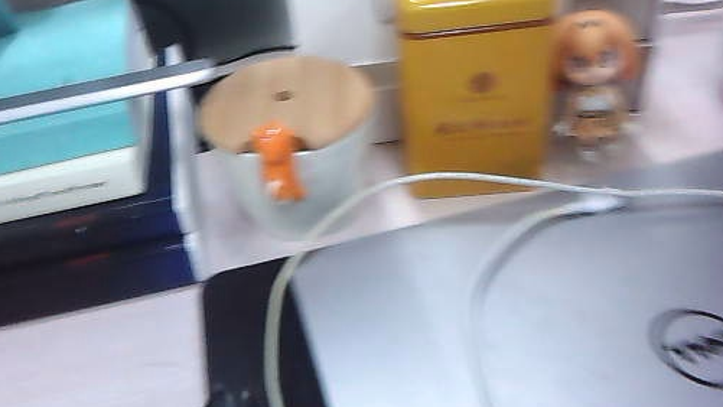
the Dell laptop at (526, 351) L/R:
right
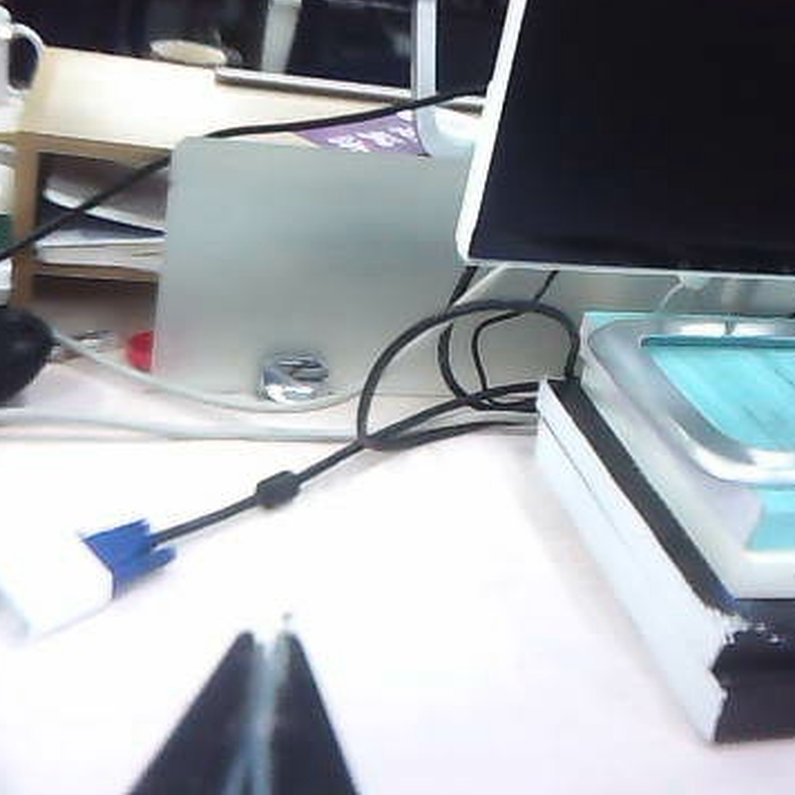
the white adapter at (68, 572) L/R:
left
